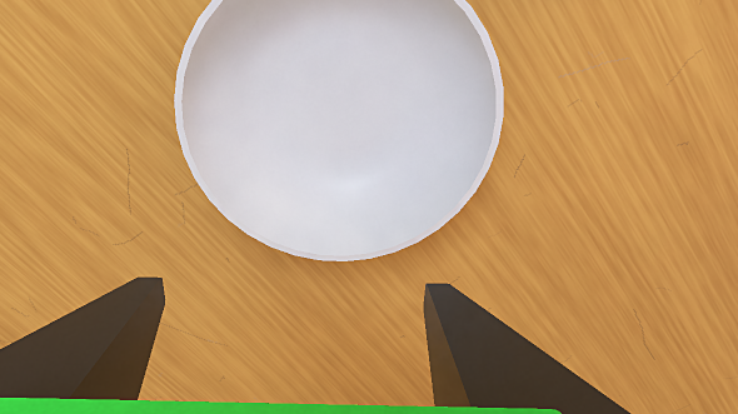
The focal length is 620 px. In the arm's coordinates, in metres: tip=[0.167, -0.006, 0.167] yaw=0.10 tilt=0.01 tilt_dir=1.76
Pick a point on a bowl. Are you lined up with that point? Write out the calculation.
Bowl: at (339, 101)
Going straight down, the gripper lands at: (317, 104)
Offset right in the image ~ 0.010 m
Offset up in the image ~ 0.001 m
Image right, in the arm's axes = (cos(yaw), sin(yaw)) = (cos(0.10), sin(0.10)) = (0.995, 0.100)
Image up, in the arm's axes = (-sin(yaw), cos(yaw)) = (-0.100, 0.995)
Move = offset right * image right + offset up * image up = 0.010 * (0.995, 0.100) + 0.001 * (-0.100, 0.995) = (0.010, 0.002) m
Goal = tip + move = (0.167, -0.006) + (0.010, 0.002) = (0.177, -0.004) m
Length of the move = sqrt(0.010**2 + 0.002**2) = 0.010 m
Lined up (within 0.02 m)? 0.010 < 0.02, so yes
